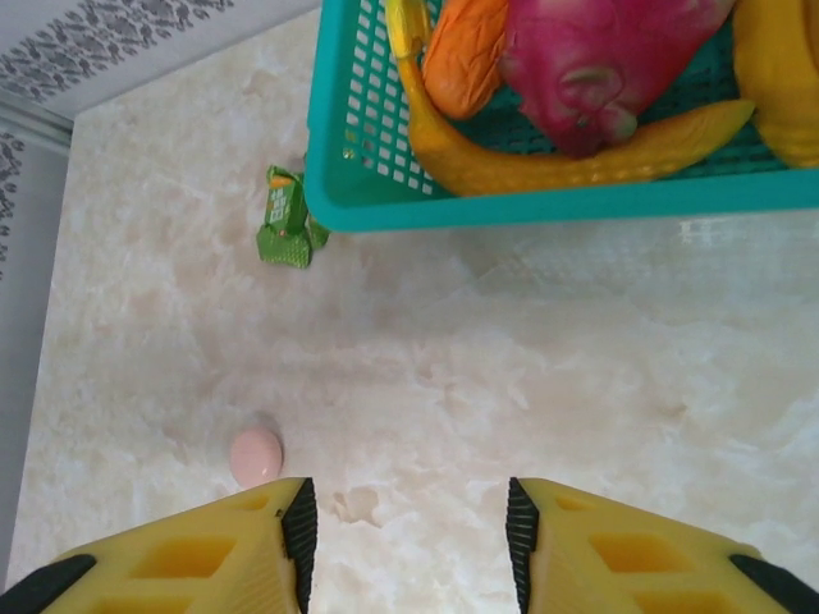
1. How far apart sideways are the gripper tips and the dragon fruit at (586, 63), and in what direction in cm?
Right: 8.0 cm
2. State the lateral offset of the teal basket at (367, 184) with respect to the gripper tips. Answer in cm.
Left: 2.5 cm
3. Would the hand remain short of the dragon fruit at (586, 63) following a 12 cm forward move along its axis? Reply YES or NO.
YES
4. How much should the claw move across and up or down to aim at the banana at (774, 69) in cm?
Right: 17.0 cm, then up: 7.3 cm
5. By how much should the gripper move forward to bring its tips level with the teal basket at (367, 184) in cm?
23.8 cm
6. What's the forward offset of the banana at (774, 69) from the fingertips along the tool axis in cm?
18.8 cm
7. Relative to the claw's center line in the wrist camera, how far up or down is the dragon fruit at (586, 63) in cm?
Up: 7.6 cm
